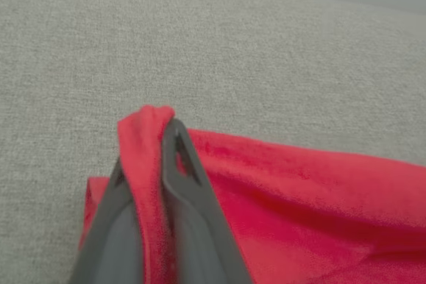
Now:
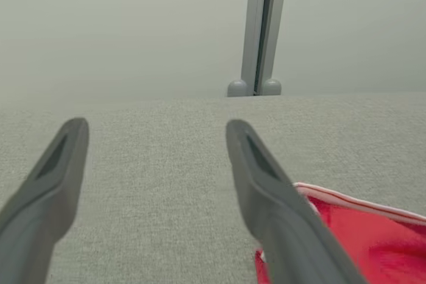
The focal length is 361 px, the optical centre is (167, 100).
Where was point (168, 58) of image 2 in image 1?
out of view
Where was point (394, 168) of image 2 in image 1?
[414, 103]
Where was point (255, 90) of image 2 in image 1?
out of view
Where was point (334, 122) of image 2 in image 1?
[344, 34]
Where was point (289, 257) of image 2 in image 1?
on the gripper
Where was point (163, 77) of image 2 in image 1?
out of view
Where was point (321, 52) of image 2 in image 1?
out of view
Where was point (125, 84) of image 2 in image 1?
out of view
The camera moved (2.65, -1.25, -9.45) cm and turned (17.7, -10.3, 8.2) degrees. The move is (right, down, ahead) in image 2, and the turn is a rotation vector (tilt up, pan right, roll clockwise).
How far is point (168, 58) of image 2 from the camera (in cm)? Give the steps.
Same point in image 1: out of view, so can't triangulate
Depth by eye ≈ 73.6 cm
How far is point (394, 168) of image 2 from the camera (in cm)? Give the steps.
Same point in image 1: (414, 103)
Lens distortion: small
Without the rotation = (414, 103) rotated by (-17.7, 10.3, -8.2) degrees = (543, 179)
Disparity in x = 543 − 394 = 149 px
Pixels from centre = 543 − 167 = 376 px
Depth = (focal length × move right − pixels from centre × move ahead) / disparity = (361 × 2.65 − 376 × (-9.45)) / 149 = (956.65 − (-3553.2)) / 149 = 4509.85 / 149 = 30.3 cm
